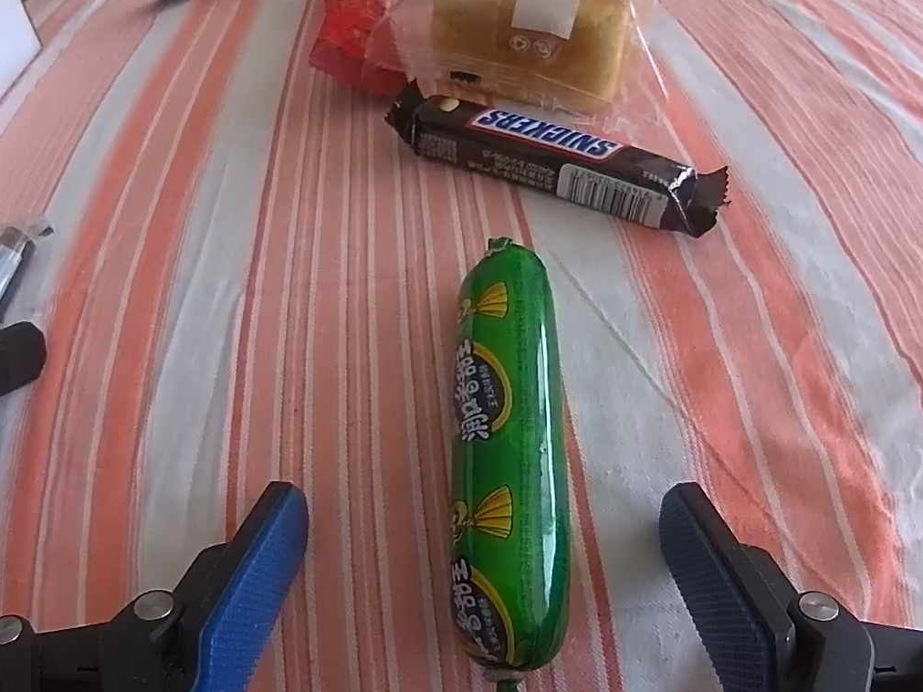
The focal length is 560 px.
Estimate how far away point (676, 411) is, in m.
0.129
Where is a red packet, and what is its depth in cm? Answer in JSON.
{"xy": [348, 26], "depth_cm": 18.9}
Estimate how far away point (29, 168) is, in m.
0.199
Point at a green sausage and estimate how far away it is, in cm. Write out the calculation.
Location: (510, 459)
Opposite edges: (452, 470), (569, 470)
Span in the image = 569 - 452 = 117 px
Actual span ≈ 2.3 cm
Depth = focal length · actual span / span in the image = 560 · 2.3 / 117 = 11.0 cm
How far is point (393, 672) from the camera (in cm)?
10.0
